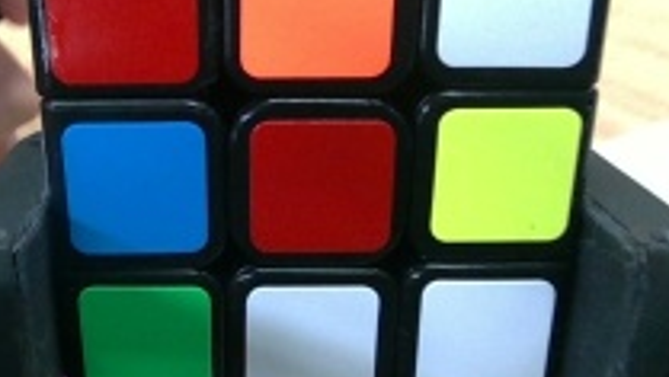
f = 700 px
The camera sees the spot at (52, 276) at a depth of 7.7 centimetres.
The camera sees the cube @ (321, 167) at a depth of 7.6 centimetres.
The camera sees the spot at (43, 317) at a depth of 7.3 centimetres.
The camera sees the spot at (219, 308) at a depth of 8.0 centimetres.
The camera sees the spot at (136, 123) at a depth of 7.2 centimetres.
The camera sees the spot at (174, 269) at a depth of 7.9 centimetres.
